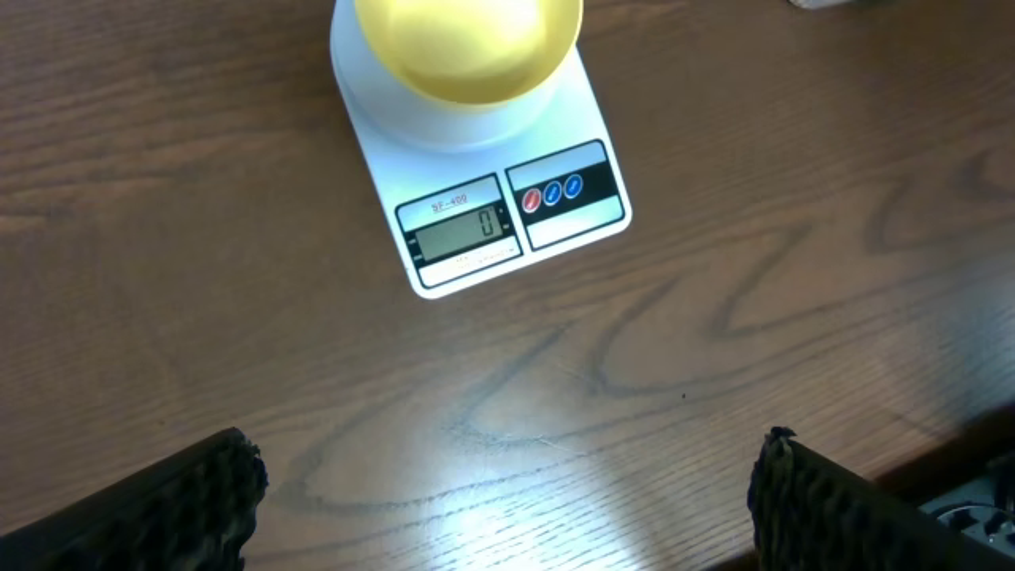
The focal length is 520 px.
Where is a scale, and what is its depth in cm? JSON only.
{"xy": [498, 181], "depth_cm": 32.6}
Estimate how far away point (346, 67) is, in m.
0.297
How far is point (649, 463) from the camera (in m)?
0.353
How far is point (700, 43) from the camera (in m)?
0.369
